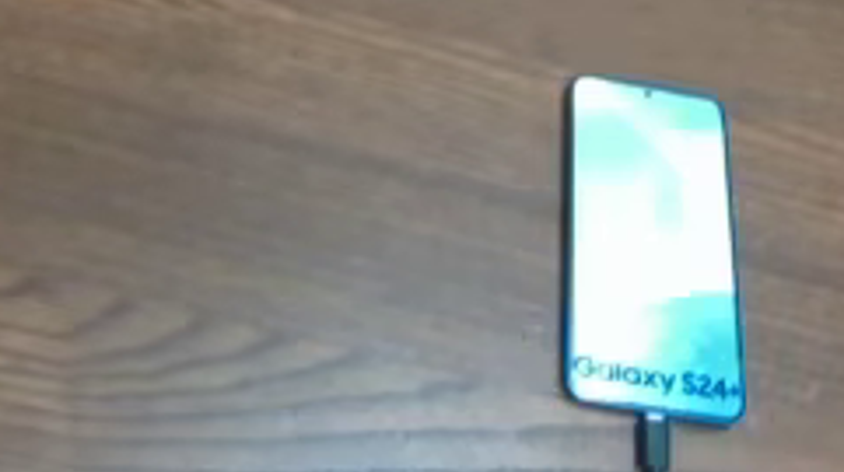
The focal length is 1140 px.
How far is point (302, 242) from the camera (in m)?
0.478
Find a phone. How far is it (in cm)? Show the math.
Pixel: (653, 288)
Opposite edges: (565, 251), (733, 251)
Size in the image = 733 - 565 = 168 px
Actual size ≈ 7.6 cm
Distance from the camera = focal length * actual size / size in the image = 1140 * 7.6 / 168 = 51.6 cm
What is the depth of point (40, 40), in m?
0.506
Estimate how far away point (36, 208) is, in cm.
46.7
